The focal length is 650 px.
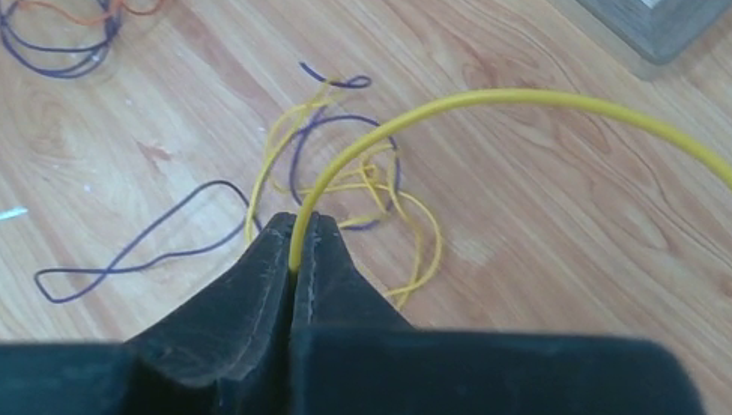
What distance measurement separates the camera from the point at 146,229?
1.145ft

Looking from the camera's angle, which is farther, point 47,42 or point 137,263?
point 47,42

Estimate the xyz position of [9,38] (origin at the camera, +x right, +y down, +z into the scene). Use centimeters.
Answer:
(-22.0, -10.4, 37.6)

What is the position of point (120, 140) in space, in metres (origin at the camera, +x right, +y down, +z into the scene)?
(-0.140, -0.038, 0.357)

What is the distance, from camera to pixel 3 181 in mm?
364

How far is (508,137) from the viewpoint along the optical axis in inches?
12.96

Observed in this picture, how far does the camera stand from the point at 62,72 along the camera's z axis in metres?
0.366

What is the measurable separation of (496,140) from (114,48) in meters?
0.225

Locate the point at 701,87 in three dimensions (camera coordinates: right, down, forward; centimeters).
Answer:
(16.2, -5.9, 31.9)

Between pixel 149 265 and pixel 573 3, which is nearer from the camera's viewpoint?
pixel 573 3

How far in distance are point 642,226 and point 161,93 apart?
10.27 inches

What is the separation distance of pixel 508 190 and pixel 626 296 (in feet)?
0.237

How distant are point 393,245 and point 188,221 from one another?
0.365 feet

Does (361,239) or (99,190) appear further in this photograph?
(99,190)

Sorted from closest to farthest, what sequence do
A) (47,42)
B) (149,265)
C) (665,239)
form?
1. (665,239)
2. (149,265)
3. (47,42)

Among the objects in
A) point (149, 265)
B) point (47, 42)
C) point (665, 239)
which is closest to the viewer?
point (665, 239)

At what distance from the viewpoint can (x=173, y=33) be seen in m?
0.360

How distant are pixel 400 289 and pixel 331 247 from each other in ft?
0.695

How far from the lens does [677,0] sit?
0.990ft

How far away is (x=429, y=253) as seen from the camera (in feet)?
1.076

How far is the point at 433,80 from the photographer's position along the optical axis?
0.337 metres

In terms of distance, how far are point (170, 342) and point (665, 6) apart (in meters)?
0.298

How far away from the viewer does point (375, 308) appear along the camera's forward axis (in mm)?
92
